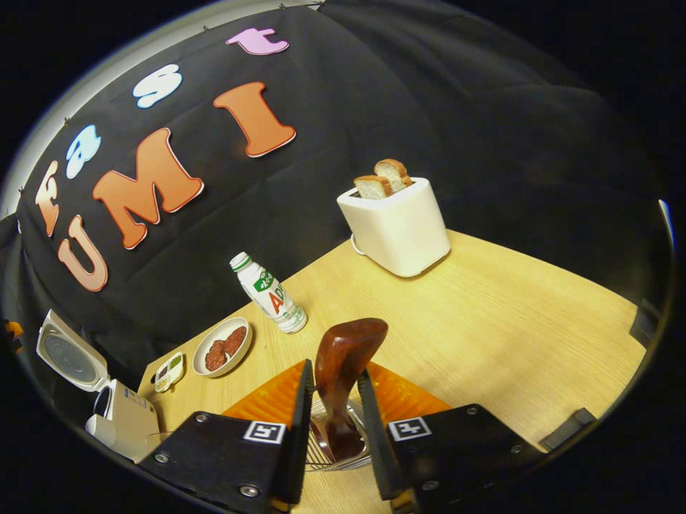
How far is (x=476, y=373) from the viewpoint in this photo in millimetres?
184

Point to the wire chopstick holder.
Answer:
(326, 449)

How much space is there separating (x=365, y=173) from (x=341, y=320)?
0.514 metres

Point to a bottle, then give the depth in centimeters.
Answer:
[269, 293], 36.9 centimeters

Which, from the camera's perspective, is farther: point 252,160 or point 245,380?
point 252,160

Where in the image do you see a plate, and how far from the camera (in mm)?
(221, 347), 461 mm

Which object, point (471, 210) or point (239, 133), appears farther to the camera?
point (471, 210)

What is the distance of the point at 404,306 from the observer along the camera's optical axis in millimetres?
339

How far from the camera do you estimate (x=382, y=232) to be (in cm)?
34.6

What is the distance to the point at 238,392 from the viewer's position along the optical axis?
316 mm

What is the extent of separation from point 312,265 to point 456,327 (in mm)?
464

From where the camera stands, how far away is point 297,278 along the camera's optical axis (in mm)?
631

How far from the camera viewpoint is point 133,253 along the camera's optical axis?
1.632ft

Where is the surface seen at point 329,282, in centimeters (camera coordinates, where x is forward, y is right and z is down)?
(52.2, -3.2, 6.6)

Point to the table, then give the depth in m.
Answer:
[497,321], 0.224 m

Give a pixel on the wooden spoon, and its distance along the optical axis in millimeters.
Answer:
(344, 363), 97 millimeters

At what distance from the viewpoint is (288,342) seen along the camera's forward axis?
393 millimetres

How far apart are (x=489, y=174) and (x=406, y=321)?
2.037 feet

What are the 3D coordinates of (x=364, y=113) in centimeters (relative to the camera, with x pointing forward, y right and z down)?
(59.0, 7.7, -51.8)

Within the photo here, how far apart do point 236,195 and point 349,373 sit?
2.031 ft

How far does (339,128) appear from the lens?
59.4 centimetres

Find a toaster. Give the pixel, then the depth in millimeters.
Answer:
(396, 225), 328 millimeters

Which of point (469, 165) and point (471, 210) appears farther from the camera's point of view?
point (471, 210)
